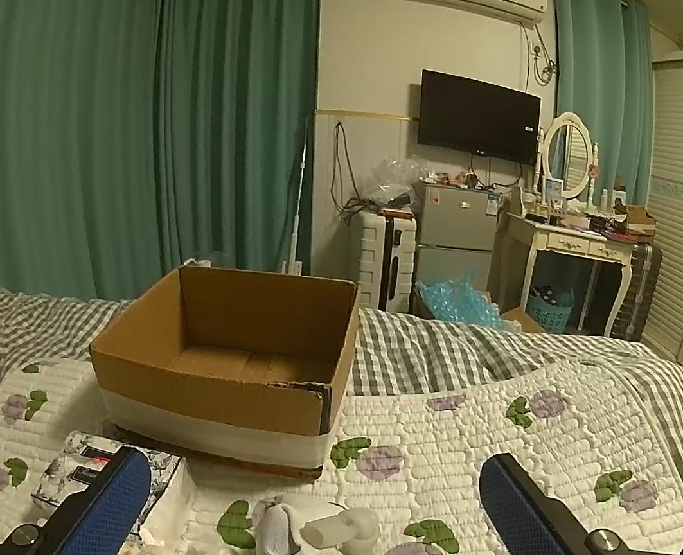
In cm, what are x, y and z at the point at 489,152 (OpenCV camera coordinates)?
(81.9, -71.5, 203.3)

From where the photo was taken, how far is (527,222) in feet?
6.177

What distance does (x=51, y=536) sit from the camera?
0.050 meters

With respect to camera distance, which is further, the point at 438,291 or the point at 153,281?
the point at 153,281

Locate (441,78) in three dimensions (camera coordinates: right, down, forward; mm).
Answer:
(541, -1081, 1896)

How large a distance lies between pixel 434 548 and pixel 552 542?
0.242 m

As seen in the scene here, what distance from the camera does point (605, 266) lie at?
2.049 m

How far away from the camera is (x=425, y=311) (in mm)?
1702

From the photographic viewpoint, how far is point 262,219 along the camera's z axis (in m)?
2.220

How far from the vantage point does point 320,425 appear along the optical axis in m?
0.279

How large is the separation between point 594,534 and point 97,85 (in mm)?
1893

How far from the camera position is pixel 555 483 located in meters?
0.276

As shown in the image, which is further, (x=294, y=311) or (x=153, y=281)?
(x=153, y=281)

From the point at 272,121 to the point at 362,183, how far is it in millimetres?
609

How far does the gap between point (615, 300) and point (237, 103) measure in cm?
239.7

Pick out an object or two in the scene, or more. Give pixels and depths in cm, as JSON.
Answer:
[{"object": "bed", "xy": [511, 440], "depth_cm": 34.0}, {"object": "cardboard box", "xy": [228, 356], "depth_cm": 45.7}]

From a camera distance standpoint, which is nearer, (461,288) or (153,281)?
(461,288)

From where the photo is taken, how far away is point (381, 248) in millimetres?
1815
